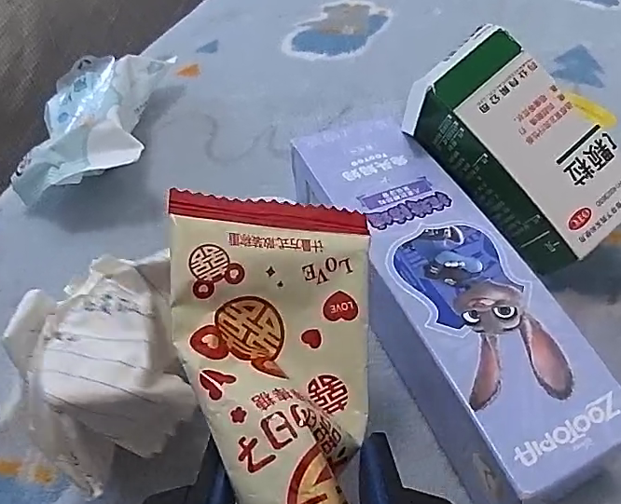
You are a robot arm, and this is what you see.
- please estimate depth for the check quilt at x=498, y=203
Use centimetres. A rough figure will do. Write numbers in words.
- Check quilt not visible
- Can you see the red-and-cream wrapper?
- Yes
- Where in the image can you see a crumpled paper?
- x=103, y=353
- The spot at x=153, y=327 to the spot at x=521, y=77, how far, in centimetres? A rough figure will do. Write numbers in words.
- Fourteen centimetres
